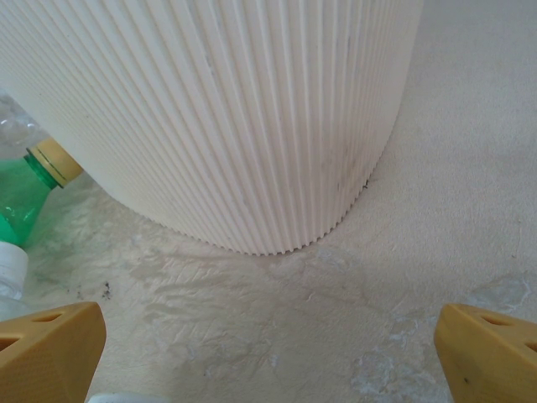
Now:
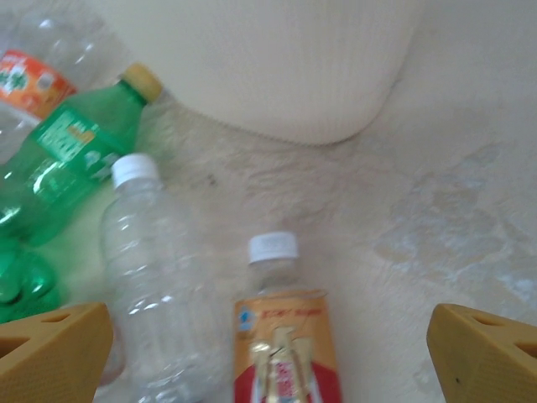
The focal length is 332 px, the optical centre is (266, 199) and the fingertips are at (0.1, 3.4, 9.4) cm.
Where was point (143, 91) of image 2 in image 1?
[53, 170]
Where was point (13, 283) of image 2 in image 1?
out of view
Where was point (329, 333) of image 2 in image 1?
out of view
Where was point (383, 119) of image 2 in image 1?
[350, 226]
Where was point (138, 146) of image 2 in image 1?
[36, 235]
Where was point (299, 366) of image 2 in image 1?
out of view
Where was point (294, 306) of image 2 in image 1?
out of view
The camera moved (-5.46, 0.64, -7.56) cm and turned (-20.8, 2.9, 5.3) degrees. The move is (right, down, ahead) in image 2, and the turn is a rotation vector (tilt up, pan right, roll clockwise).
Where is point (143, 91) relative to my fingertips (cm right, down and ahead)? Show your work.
Match in image 1: (53, 170)
Lens distortion: small
Without the rotation = (53, 170) rotated by (20.8, -2.9, -5.3) degrees = (-2, 60)
Disparity in x = -2 - 143 = -145 px
Pixels from centre = -2 - 266 = -268 px
Depth = (focal length * move right - pixels from centre * move ahead) / disparity = (332 * (-5.46) - (-268) * (-7.56)) / (-145) = (-1812.72 - 2026.08) / (-145) = -3838.8 / (-145) = 26.5 cm
Right of the camera ≈ -10.0 cm
Down from the camera ≈ -8.6 cm
From the fingertips = (right, down, depth) - fingertips = (-10.0, -8.6, 26.5) - (0.1, 3.4, 9.4) = (-10.1, -12.0, 17.1) cm
Between the fingers? no
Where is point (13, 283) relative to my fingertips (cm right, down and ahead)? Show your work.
Match in image 1: out of view, so can't triangulate
Depth by eye ≈ 21.8 cm
Right of the camera ≈ -16.9 cm
Down from the camera ≈ 5.6 cm
From the fingertips = (right, down, depth) - fingertips = (-16.9, 5.6, 21.8) - (0.1, 3.4, 9.4) = (-17.0, 2.2, 12.4) cm
Between the fingers? no
